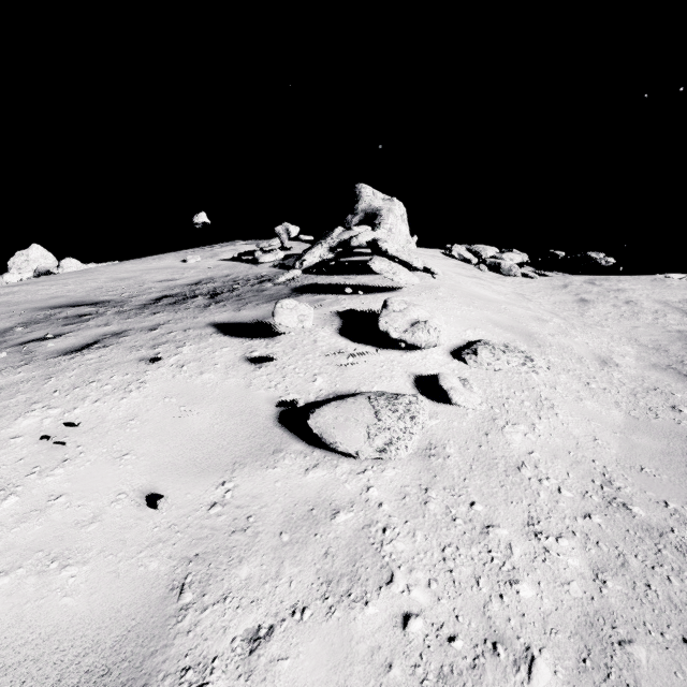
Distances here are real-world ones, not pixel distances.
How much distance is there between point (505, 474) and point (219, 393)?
2589 millimetres

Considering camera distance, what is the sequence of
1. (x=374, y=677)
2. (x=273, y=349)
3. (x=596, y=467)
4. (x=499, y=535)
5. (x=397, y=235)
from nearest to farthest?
(x=374, y=677), (x=499, y=535), (x=596, y=467), (x=273, y=349), (x=397, y=235)

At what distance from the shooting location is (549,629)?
1.66 metres

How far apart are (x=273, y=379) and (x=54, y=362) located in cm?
254

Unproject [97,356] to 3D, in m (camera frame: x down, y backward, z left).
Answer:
(0.15, -3.95, 2.83)

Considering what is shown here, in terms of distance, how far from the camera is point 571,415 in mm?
3453

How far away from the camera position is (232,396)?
10.7 feet

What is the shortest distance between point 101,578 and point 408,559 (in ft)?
5.28

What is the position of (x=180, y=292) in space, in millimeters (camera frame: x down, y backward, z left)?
(-1085, -7312, 3462)

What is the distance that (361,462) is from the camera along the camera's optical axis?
2.69 meters

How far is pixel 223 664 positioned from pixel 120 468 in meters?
1.57

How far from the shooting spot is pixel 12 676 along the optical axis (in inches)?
53.4

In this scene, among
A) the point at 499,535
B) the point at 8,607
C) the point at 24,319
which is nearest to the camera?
the point at 8,607

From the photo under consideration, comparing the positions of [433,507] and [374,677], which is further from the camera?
[433,507]

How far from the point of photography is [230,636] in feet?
5.05

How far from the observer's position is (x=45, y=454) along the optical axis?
2533 mm

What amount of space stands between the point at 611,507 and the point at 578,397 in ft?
5.58

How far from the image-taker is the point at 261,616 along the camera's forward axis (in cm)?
162

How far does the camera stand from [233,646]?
1.50 meters

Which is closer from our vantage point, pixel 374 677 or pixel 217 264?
pixel 374 677

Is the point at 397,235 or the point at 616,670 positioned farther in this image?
the point at 397,235

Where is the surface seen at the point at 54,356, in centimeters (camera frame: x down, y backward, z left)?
(16, -402, 339)

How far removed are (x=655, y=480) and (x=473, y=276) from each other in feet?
28.7
